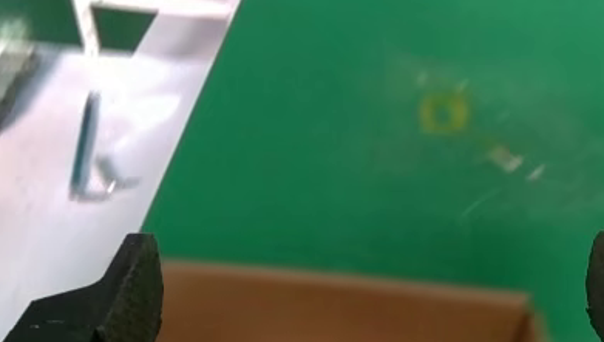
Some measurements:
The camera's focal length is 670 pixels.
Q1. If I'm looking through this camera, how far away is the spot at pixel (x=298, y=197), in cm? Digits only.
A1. 39.2

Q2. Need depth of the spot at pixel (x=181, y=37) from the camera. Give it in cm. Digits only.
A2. 167.9

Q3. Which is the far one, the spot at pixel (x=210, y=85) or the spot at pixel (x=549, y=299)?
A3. spot at pixel (x=210, y=85)

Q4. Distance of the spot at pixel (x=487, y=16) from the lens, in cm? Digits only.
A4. 54.0

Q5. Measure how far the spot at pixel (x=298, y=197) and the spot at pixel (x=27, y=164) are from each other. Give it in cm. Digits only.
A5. 25.7

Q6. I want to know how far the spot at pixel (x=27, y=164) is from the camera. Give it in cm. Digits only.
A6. 53.4

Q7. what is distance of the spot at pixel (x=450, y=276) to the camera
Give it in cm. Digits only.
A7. 34.8

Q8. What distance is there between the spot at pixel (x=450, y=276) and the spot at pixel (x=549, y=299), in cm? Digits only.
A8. 5.1

